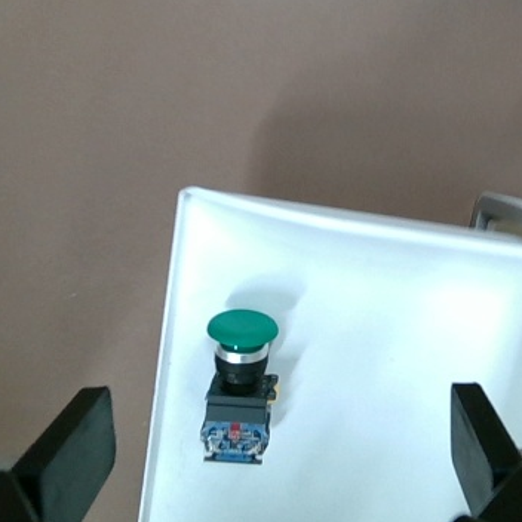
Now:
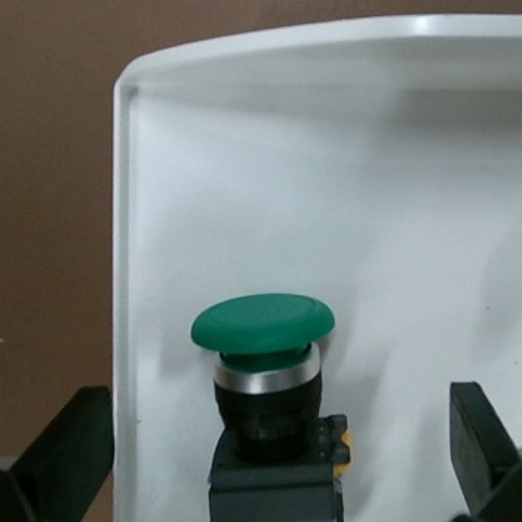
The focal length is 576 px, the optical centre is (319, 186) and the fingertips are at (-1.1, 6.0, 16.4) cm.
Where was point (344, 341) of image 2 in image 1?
[283, 337]
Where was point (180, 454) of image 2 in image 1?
[191, 383]
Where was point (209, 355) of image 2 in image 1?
[214, 340]
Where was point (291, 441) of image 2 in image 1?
[249, 386]
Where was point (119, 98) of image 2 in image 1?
[182, 201]
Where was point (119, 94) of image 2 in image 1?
[182, 195]
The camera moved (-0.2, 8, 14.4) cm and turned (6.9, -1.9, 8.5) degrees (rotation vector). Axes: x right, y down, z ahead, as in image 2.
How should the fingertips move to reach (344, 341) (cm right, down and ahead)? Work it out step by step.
Match in image 1: (283, 337)
Lens distortion: small
Without the rotation = (283, 337) rotated by (-6.9, 1.9, -8.5) degrees = (330, 416)
Disparity in y = 416 - 341 = 75 px
Pixels from centre = 416 - 186 = 230 px
Depth = (focal length * move down - pixels from centre * move ahead) / disparity = (576 * 8 - 230 * 14.4) / 75 = (4608 - 3312) / 75 = 1296 / 75 = 17.3 cm
Right of the camera = (x - centre x) * depth / focal length = (344 - 319) * 17.3 / 576 = 0.8 cm
Down from the camera = (y - centre y) * depth / focal length = (341 - 186) * 17.3 / 576 = 4.7 cm
From the fingertips = (right, down, depth) - fingertips = (0.8, 4.7, 17.3) - (-1.1, 6.0, 16.4) = (1.9, -1.3, 0.9) cm
Would the fingertips close on that exact spot? maybe
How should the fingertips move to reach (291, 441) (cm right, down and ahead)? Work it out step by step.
Match in image 1: (249, 386)
Lens distortion: small
Without the rotation = (249, 386) rotated by (-6.9, 1.9, -8.5) degrees = (302, 474)
Disparity in y = 474 - 441 = 33 px
Pixels from centre = 474 - 186 = 288 px
Depth = (focal length * move down - pixels from centre * move ahead) / disparity = (576 * 8 - 288 * 14.4) / 33 = (4608 - 4147.2) / 33 = 460.8 / 33 = 14.0 cm
Right of the camera = (x - centre x) * depth / focal length = (291 - 319) * 14.0 / 576 = -0.7 cm
Down from the camera = (y - centre y) * depth / focal length = (441 - 186) * 14.0 / 576 = 6.2 cm
From the fingertips = (right, down, depth) - fingertips = (-0.7, 6.2, 14.0) - (-1.1, 6.0, 16.4) = (0.4, 0.2, -2.4) cm
Would the fingertips close on that exact spot? yes
